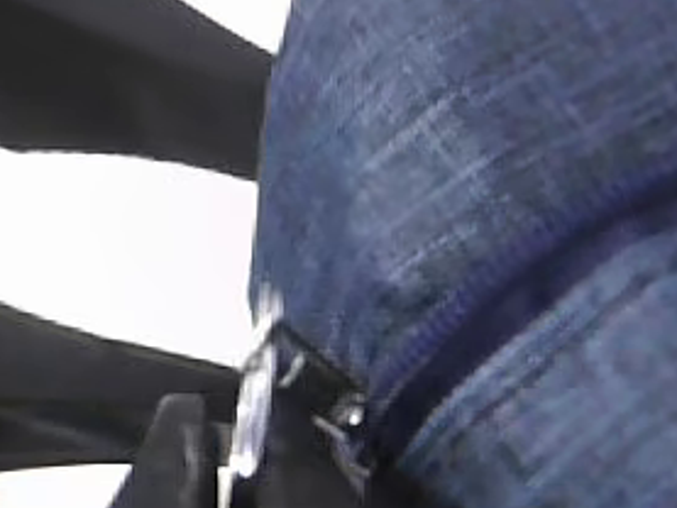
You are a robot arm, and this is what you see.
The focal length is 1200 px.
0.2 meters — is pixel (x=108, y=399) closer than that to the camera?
yes
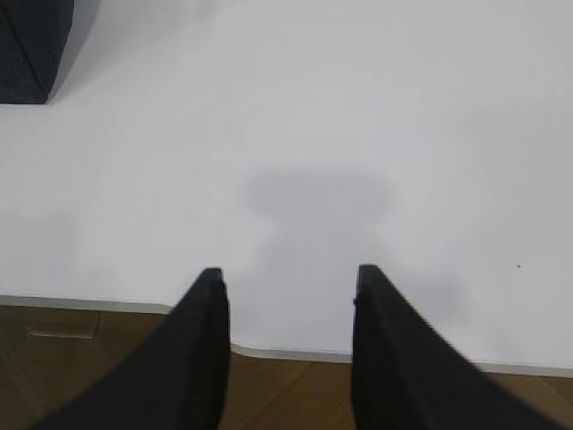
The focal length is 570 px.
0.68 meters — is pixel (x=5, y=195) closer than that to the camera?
yes
